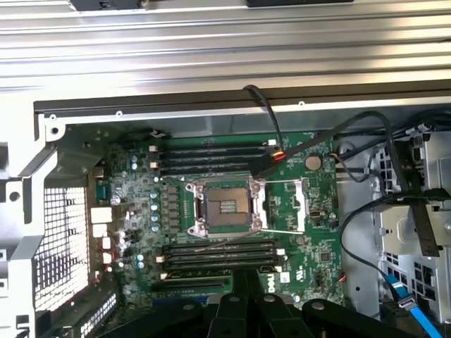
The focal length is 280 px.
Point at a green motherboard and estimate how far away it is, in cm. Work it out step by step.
Pixel: (192, 197)
Edge pixels: (118, 226), (337, 218)
Size in pixels = √((337 - 118)² + (226 - 218)²) = 219 px
Physical size ≈ 28.2 cm
Distance = focal length · physical size / size in pixels = 280 · 28.2 / 219 = 36.1 cm
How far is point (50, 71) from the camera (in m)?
0.380
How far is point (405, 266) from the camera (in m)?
0.327
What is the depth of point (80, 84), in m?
0.380
